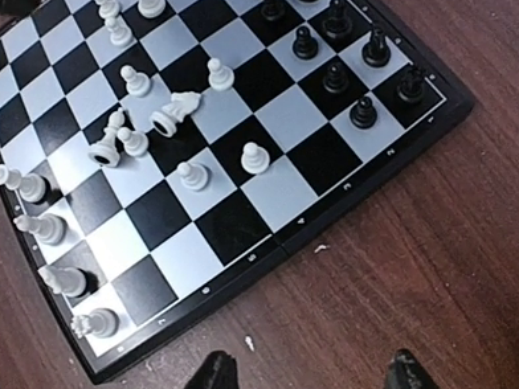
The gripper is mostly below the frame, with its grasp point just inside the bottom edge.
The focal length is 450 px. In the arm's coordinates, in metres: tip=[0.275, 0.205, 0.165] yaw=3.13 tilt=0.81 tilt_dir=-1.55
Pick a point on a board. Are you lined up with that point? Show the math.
Board: pixel (164, 252)
Going straight down, the gripper lands at: (320, 334)
Error right in the picture ≈ -0.086 m
Error up in the picture ≈ 0.045 m
Picture right, in the arm's axes = (cos(yaw), sin(yaw)) = (cos(3.13), sin(3.13)) = (-1.000, 0.012)
Picture up, in the arm's axes = (-sin(yaw), cos(yaw)) = (-0.012, -1.000)
Move = error right * picture right + error up * picture up = -0.086 * (-1.000, 0.012) + 0.045 * (-0.012, -1.000) = (0.085, -0.046) m
Target = tip + move = (0.275, 0.205) + (0.085, -0.046) = (0.360, 0.159) m
Distance to move = sqrt(0.085^2 + (-0.046)^2) = 0.097 m
Lined up (within 0.02 m)? 0.097 >= 0.02, so no
